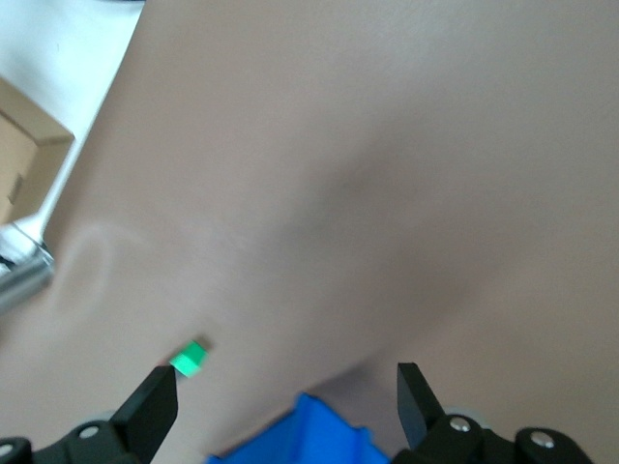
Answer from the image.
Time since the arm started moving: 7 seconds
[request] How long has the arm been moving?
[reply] 7 seconds
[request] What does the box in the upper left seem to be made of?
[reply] cardboard
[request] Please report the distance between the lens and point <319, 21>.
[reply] 16.0 in
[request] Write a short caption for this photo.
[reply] A gripper hovers over a smooth beige surface with a small green block and an angular blue object.
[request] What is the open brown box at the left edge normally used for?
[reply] holding or shipping things
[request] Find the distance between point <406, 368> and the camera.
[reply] 5.6 in
